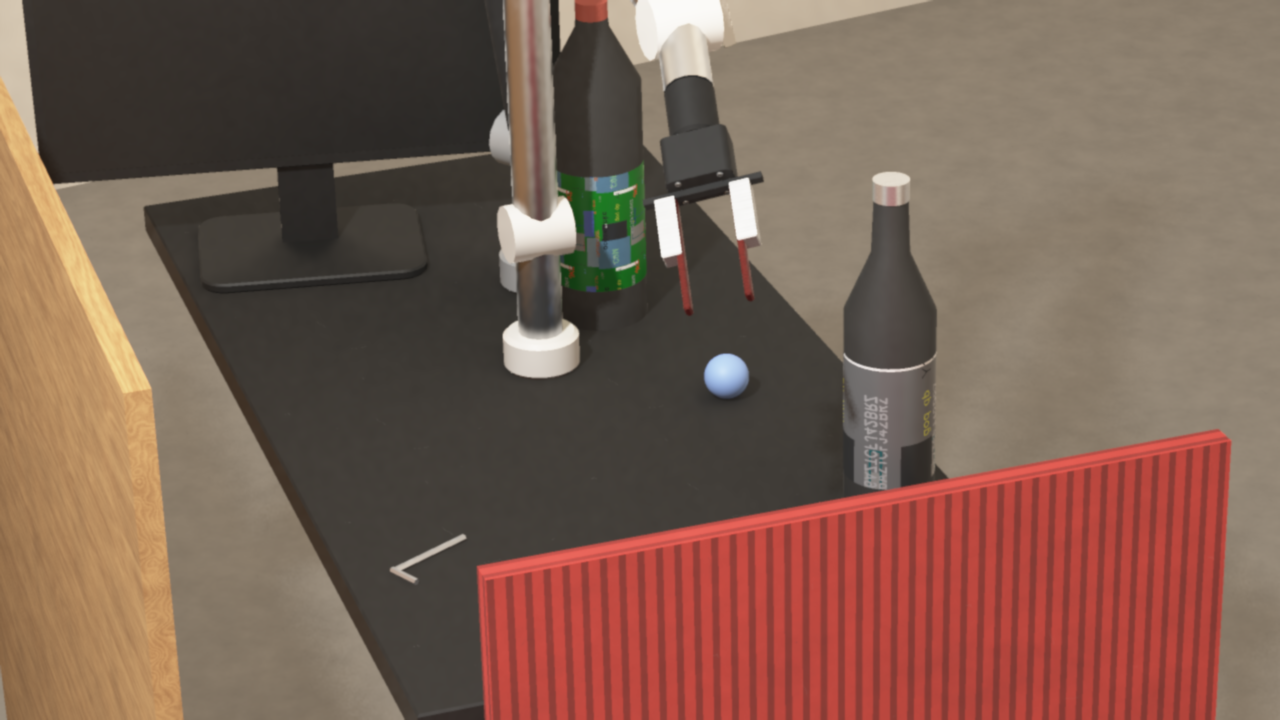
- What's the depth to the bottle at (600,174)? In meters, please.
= 3.12
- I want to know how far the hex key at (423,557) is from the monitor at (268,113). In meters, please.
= 0.66
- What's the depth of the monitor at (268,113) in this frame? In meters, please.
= 3.30
